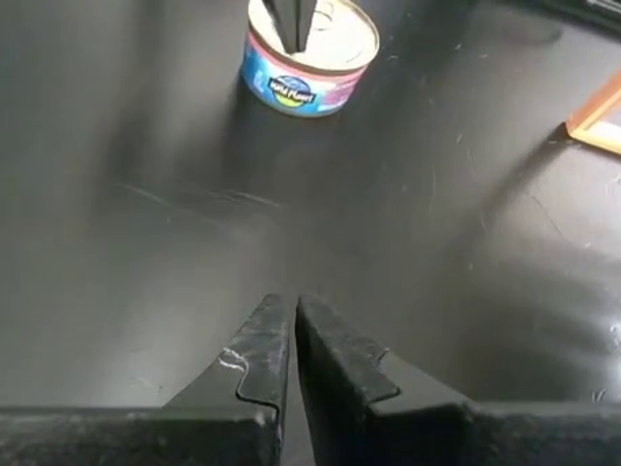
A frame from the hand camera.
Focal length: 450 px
The end effector points straight at the blue-and-red labelled can after shifting 2cm to the right and 5cm up.
The end effector points straight at the lid after shifting 4cm to the right and 8cm up.
The blue-and-red labelled can lies at roughly 27cm from the camera.
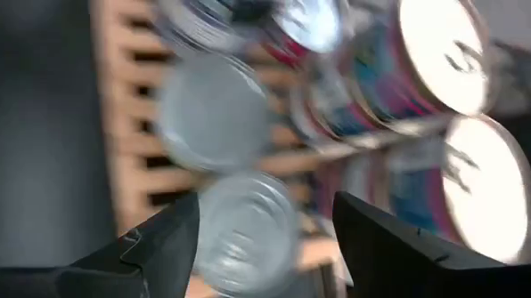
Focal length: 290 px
The end effector points straight at the tin seen at x=305, y=30 after shifting 4cm to the right and 7cm up.
The end effector points straight at the lid seen at x=214, y=119 after shifting 3cm to the left and 1cm up.
The can seen at x=420, y=69 lies at roughly 16cm from the camera.
